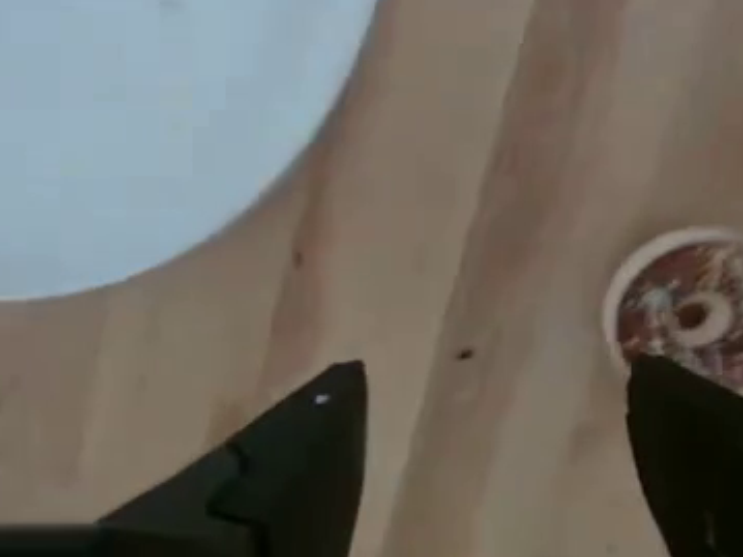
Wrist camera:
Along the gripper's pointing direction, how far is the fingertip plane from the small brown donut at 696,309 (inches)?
3.5 in
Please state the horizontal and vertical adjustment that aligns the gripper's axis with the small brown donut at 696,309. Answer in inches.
right by 2.8 in; down by 1.1 in
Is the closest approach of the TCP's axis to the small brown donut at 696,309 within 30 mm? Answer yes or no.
no
